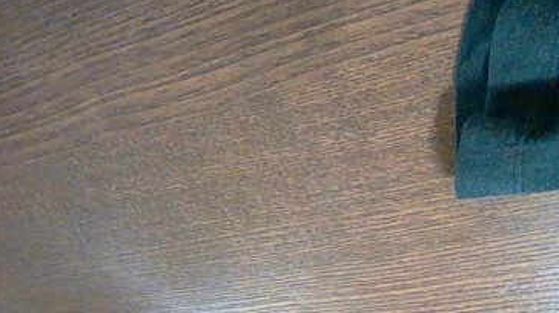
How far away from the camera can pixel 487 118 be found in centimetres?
16.9

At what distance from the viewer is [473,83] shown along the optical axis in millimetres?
182

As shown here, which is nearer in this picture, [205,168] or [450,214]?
[450,214]

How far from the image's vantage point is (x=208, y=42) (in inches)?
8.90

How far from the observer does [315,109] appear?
0.212m

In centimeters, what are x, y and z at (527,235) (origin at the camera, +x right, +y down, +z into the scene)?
(10.0, 3.2, 18.6)

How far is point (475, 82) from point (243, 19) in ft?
0.324

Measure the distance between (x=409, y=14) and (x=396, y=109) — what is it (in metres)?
0.036

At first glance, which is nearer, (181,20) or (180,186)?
(181,20)

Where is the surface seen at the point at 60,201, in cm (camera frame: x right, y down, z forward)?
(-11.4, 2.5, 28.2)

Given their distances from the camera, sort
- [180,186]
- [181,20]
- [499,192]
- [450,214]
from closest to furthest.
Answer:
1. [499,192]
2. [450,214]
3. [181,20]
4. [180,186]

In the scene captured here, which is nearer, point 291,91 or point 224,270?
point 291,91

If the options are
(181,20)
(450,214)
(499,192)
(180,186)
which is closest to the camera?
(499,192)

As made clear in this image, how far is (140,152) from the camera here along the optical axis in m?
0.254

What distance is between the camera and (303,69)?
21.1cm

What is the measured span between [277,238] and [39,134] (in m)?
0.137

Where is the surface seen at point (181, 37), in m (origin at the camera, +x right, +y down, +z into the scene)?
(-0.041, -0.051, 0.231)

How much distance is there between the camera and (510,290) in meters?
0.194

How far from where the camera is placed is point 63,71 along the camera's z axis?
26.1 centimetres

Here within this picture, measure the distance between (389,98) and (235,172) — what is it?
7.9cm

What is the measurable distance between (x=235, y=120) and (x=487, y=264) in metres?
0.126

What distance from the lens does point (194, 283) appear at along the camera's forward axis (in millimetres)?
259
